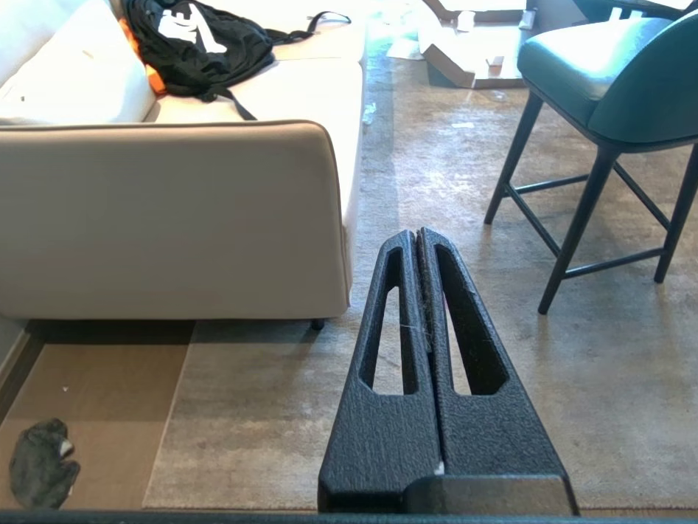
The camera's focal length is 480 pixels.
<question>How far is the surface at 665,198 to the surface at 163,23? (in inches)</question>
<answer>65.2 inches</answer>
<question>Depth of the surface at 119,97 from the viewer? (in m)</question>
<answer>1.098 metres</answer>
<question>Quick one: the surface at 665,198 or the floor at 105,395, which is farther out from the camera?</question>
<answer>the surface at 665,198</answer>
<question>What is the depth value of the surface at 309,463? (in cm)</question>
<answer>105.4 centimetres</answer>
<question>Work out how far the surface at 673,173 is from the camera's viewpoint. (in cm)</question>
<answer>159.9 centimetres</answer>
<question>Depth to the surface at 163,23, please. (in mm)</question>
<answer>1367 millimetres</answer>
